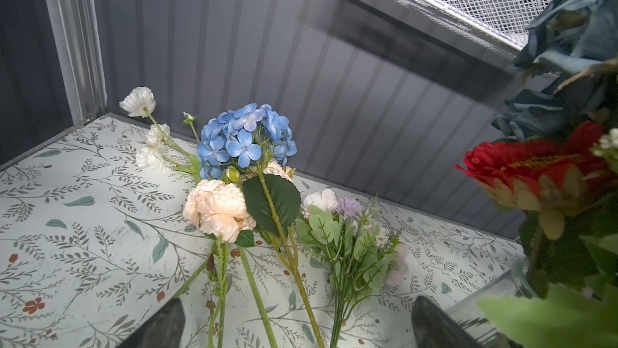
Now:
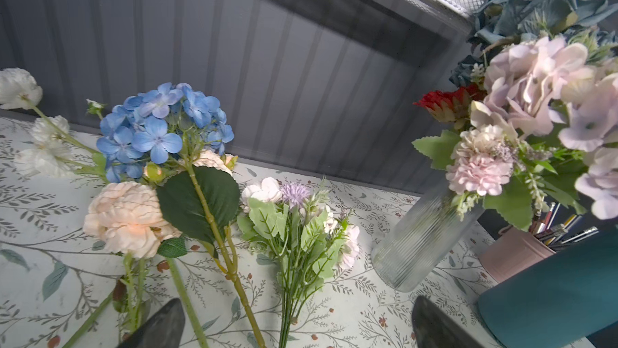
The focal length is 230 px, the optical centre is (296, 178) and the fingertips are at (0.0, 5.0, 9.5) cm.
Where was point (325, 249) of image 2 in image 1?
[376, 261]
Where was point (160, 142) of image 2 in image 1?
[245, 150]
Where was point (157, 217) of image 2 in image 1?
[243, 209]
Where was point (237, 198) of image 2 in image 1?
[298, 204]
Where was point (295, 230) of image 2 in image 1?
[348, 240]
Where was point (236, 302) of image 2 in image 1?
[293, 295]
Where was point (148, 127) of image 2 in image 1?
[239, 137]
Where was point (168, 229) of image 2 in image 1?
[247, 221]
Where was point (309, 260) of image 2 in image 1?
[360, 269]
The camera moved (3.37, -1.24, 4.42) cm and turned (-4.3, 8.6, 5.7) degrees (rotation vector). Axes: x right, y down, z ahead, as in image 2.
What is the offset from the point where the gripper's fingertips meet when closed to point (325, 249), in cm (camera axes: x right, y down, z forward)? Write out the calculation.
Same point in image 1: (376, 261)
Lens distortion: small
Without the rotation = (376, 261) rotated by (4.3, -8.6, -5.7) degrees = (344, 233)
Shift in x = 344 - 325 = 19 px
Pixels from centre = 344 - 296 = 48 px
Depth = (focal length * move right - pixels from centre * move ahead) / shift = (230 * 3.37 - 48 * 4.42) / 19 = (775.1 - 212.16) / 19 = 562.94 / 19 = 29.6 cm
Right of the camera ~ 3.8 cm
Down from the camera ~ 8.6 cm
From the fingertips = (right, down, depth) - fingertips = (3.8, 8.6, 29.6) - (0.0, 5.0, 9.5) = (3.8, 3.6, 20.1) cm
Is that point where the fingertips would close? no
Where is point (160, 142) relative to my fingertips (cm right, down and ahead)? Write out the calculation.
Same point in image 1: (245, 150)
Lens distortion: small
Without the rotation = (245, 150) rotated by (4.3, -8.6, -5.7) degrees = (203, 138)
Shift in x = 203 - 160 = 43 px
Pixels from centre = 203 - 296 = -93 px
Depth = (focal length * move right - pixels from centre * move ahead) / shift = (230 * 3.37 - (-93) * 4.42) / 43 = (775.1 - (-411.06)) / 43 = 1186.16 / 43 = 27.6 cm
Right of the camera ~ -16.4 cm
Down from the camera ~ -4.1 cm
From the fingertips = (right, down, depth) - fingertips = (-16.4, -4.1, 27.6) - (0.0, 5.0, 9.5) = (-16.4, -9.1, 18.1) cm
Is that point where the fingertips would close? no
